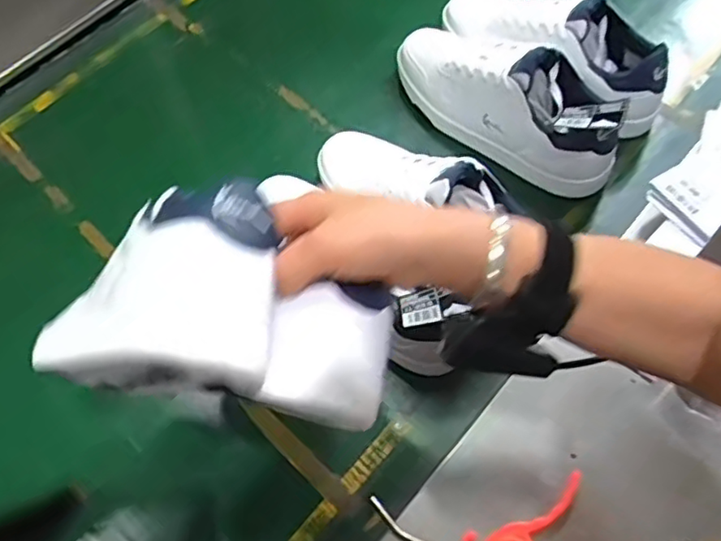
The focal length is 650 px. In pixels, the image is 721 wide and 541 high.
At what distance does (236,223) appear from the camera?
1.153ft

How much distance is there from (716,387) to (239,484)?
1.359ft

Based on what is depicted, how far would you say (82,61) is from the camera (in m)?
0.881

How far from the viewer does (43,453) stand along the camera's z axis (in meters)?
0.632

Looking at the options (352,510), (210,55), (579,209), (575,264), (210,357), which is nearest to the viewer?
(210,357)

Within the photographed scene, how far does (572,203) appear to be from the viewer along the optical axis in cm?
75.7

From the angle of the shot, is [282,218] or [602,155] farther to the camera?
[602,155]

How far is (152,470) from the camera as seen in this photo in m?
0.614

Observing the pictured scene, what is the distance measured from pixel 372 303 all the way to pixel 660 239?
0.408m

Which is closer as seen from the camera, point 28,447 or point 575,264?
point 575,264

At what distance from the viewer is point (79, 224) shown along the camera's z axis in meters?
0.752

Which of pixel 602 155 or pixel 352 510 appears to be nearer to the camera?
pixel 352 510

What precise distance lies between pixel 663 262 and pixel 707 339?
49 millimetres

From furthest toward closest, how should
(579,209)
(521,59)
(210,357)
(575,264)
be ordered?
(579,209) → (521,59) → (575,264) → (210,357)

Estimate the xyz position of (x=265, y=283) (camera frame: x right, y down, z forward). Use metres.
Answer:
(-0.052, 0.007, 0.350)

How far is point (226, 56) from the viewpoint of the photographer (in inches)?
34.25

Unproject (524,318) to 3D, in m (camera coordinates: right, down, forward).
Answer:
(0.094, 0.027, 0.371)

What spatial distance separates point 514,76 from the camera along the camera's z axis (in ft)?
2.243

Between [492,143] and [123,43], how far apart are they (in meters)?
0.524

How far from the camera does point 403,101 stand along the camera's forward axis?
2.687 ft

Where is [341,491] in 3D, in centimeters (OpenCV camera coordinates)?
(-1.7, 20.3, 59.2)

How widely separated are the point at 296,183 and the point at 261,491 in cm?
32.0

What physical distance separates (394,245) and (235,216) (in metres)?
0.088
